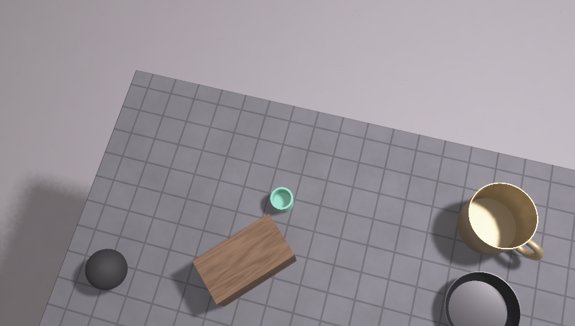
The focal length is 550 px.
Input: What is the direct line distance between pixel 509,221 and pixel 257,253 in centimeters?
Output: 34 cm
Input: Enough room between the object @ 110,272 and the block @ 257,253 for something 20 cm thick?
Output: no
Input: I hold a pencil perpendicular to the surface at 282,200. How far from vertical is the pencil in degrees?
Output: 0 degrees
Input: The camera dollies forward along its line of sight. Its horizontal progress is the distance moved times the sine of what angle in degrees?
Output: 18 degrees
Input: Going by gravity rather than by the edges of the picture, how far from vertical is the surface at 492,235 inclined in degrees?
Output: 90 degrees
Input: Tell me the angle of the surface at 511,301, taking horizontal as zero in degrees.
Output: 67 degrees
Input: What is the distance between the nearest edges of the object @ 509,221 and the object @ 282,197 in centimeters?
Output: 22 cm
